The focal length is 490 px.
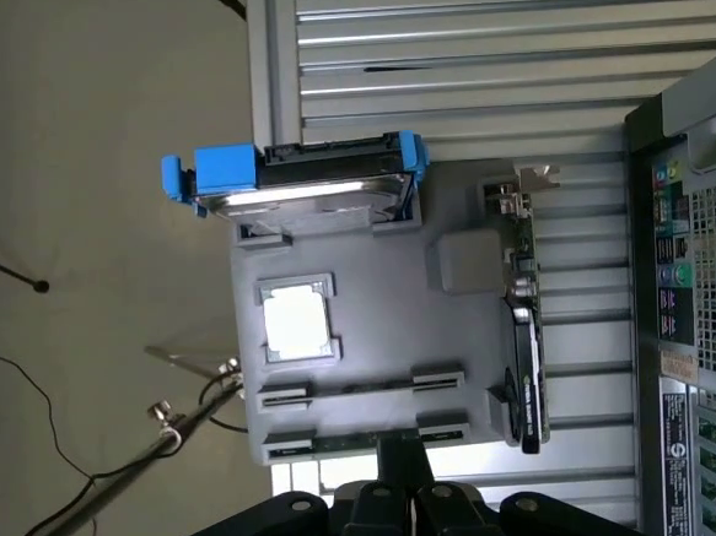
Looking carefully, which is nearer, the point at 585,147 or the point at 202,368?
the point at 585,147

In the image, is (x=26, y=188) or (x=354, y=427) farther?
(x=26, y=188)

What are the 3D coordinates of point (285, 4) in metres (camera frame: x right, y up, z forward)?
(-0.056, 0.205, 0.375)

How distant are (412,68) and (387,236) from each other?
13.3 centimetres

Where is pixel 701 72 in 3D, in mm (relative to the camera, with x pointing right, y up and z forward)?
(194, 110, 269)

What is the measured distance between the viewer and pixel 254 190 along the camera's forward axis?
0.694 feet

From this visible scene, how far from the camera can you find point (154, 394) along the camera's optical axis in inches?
48.35

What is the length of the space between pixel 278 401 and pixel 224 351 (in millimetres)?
942

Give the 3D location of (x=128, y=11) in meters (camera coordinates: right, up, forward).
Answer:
(-0.607, 0.679, 1.278)

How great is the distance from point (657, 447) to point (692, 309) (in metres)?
0.109

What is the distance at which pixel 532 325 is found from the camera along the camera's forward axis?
0.275 m

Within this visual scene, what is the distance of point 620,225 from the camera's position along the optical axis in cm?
35.9

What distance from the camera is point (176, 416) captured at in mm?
574

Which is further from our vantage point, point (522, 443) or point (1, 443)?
point (1, 443)

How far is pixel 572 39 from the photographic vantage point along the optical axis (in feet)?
1.199

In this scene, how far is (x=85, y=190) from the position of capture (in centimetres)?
126.2

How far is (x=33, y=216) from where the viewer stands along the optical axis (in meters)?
1.265

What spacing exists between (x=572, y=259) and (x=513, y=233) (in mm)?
93

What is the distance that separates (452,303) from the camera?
1.168ft

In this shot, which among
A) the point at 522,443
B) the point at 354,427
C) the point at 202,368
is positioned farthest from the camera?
the point at 202,368

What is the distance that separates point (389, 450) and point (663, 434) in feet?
0.973

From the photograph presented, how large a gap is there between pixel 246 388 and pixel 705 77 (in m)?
0.351

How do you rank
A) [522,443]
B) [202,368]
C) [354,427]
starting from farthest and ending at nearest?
[202,368] → [354,427] → [522,443]
